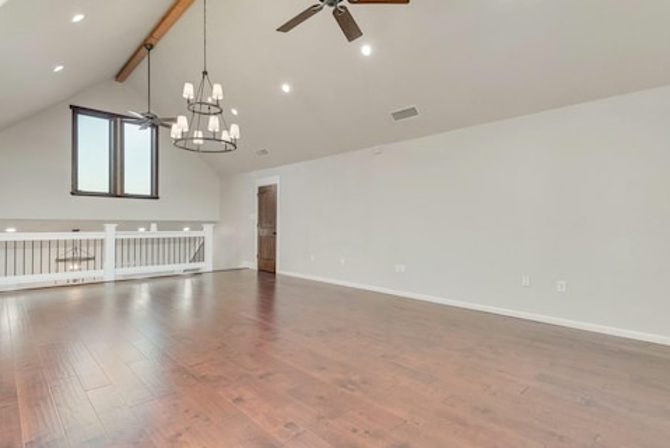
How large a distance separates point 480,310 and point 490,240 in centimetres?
97

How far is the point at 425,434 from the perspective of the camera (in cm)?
212

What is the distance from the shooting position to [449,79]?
15.1ft

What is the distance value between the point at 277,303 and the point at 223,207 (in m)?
5.29

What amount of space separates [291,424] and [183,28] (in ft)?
18.7

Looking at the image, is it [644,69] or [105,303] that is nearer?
[644,69]

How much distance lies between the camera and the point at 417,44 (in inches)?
167

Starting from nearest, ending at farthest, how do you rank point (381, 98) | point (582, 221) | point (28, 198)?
point (582, 221) → point (381, 98) → point (28, 198)

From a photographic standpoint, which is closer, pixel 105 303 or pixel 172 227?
pixel 105 303

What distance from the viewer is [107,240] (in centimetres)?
660

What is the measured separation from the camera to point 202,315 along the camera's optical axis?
173 inches

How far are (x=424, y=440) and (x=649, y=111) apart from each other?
4161 mm

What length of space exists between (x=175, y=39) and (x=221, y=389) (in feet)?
18.2

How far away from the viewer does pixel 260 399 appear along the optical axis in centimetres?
240

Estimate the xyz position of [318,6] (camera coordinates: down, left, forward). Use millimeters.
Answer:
(-1708, 146, 2812)

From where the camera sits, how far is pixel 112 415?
2102 millimetres

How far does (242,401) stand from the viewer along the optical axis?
237 centimetres

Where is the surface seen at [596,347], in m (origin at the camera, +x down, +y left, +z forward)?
(1.22, -2.55, 3.77)

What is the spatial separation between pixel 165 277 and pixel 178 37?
4531 millimetres

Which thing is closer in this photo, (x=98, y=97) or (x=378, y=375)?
(x=378, y=375)

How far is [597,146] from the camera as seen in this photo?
14.2ft

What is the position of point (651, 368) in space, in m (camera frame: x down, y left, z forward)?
(1.23, -2.66, 3.30)

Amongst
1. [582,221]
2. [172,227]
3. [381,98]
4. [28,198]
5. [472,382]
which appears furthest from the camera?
[172,227]
